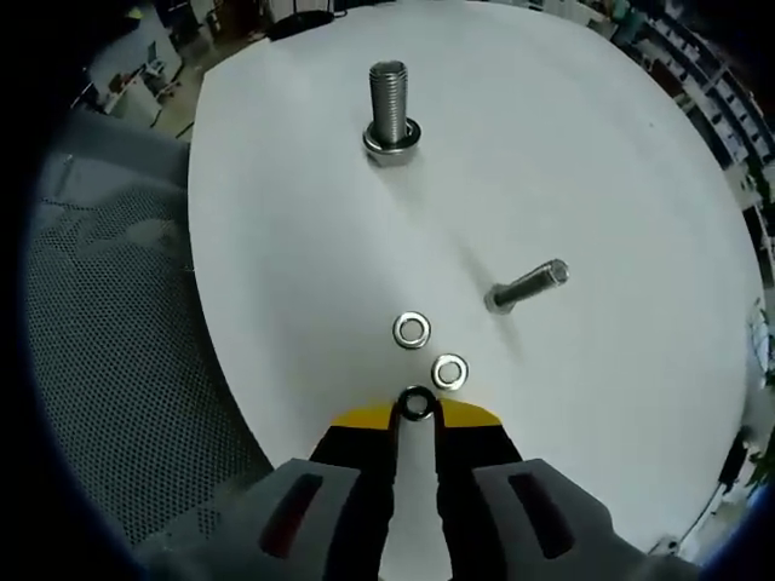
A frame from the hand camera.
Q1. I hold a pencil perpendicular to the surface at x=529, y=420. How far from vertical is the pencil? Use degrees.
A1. 0

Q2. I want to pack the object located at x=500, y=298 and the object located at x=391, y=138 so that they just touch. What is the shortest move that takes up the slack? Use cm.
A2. 9

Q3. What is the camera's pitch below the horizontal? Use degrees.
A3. 77

